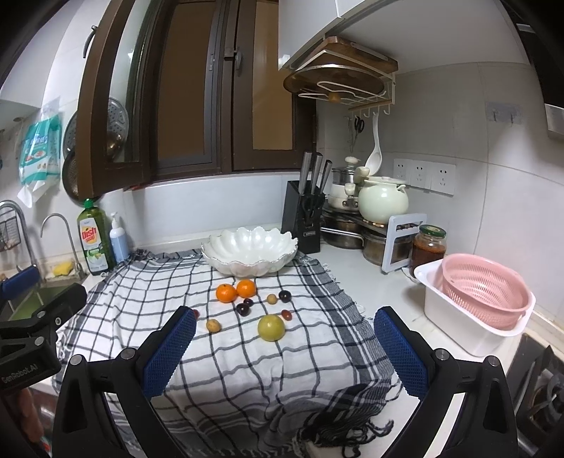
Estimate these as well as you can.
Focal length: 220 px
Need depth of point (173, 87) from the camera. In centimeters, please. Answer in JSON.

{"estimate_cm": 65}

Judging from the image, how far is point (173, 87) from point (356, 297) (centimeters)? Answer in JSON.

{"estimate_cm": 102}

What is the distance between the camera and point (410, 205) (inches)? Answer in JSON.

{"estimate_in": 26}

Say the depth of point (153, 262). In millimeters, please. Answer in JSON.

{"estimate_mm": 634}

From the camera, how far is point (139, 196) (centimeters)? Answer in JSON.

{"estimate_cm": 63}

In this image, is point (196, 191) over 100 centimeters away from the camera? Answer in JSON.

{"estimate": false}

